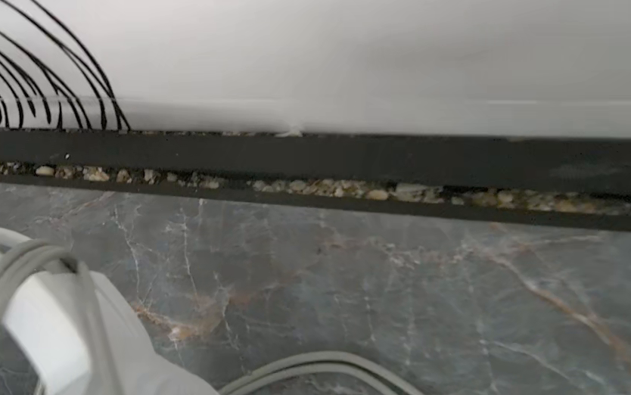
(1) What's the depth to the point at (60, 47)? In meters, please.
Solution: 0.231
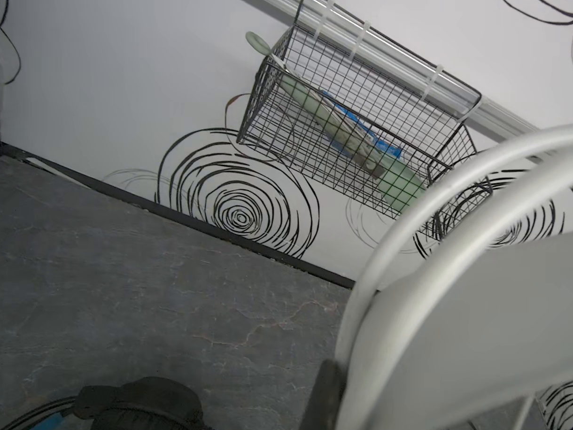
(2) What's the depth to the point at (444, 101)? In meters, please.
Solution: 0.391
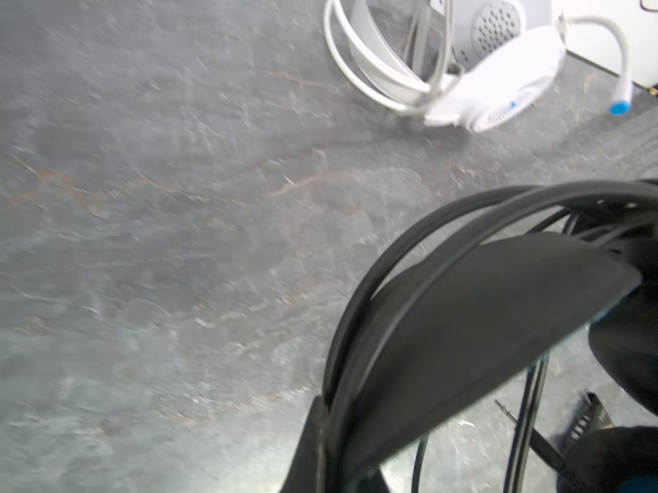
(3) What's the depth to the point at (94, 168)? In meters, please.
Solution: 0.184
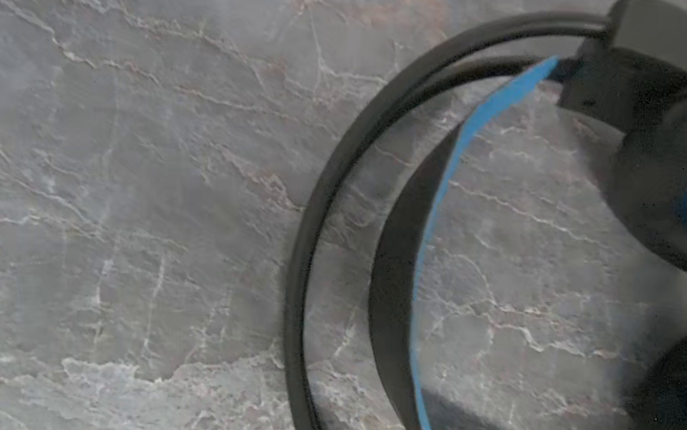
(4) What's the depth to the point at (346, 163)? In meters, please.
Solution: 0.152
